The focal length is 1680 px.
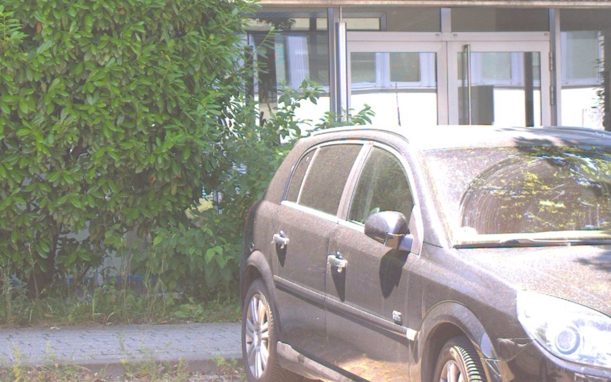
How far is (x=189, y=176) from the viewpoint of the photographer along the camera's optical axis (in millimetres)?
12052

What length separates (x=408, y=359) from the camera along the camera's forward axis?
7199 mm

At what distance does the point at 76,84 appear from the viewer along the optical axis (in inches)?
459

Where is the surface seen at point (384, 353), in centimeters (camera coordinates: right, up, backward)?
(34, -71, -742)

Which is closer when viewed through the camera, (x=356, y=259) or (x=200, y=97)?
(x=356, y=259)

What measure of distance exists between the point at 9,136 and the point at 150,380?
2.46m

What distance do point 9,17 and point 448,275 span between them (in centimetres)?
547

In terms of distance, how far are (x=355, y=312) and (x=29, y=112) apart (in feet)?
14.2

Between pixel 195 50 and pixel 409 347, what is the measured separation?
5413 mm

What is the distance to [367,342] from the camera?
7.78m

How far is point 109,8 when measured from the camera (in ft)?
37.7

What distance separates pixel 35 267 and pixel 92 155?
918 millimetres

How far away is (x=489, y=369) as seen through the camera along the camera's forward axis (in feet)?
20.6

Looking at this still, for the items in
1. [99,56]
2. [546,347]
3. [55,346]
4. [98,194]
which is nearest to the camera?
[546,347]

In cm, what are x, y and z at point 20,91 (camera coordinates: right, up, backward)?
(-194, 67, -1138)

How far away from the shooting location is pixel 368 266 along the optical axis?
7.68m

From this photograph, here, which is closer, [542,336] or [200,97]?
[542,336]

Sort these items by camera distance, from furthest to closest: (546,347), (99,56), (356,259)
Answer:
(99,56), (356,259), (546,347)

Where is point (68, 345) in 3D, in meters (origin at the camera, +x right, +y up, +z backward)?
(-1.54, -1.00, -10.88)

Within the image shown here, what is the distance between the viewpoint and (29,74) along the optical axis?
11383 mm

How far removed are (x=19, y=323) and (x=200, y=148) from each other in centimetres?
177

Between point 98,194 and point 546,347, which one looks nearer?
point 546,347

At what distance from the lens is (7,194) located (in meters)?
12.1
